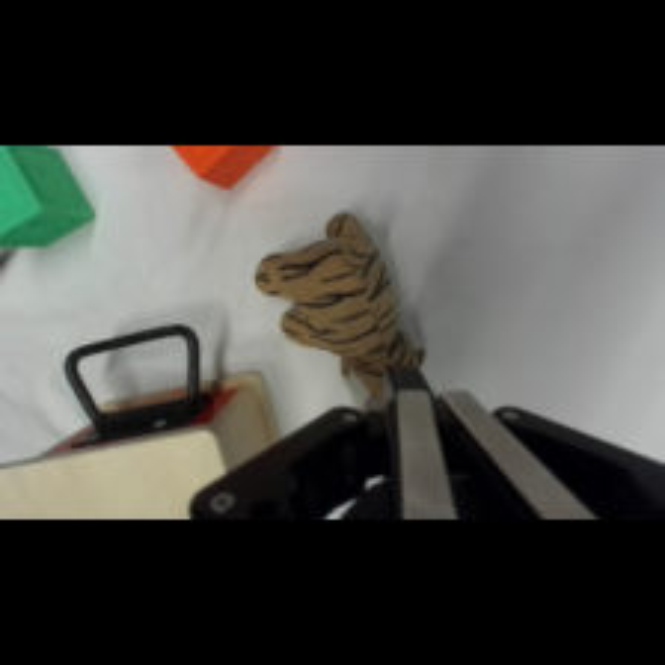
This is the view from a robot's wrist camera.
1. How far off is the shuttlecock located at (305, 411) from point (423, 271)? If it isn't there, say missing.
missing
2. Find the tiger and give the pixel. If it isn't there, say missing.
(339, 304)
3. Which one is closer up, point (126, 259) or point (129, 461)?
Point (129, 461).
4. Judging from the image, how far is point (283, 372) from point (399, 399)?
Approximately 19 cm.
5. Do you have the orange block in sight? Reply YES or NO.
YES.
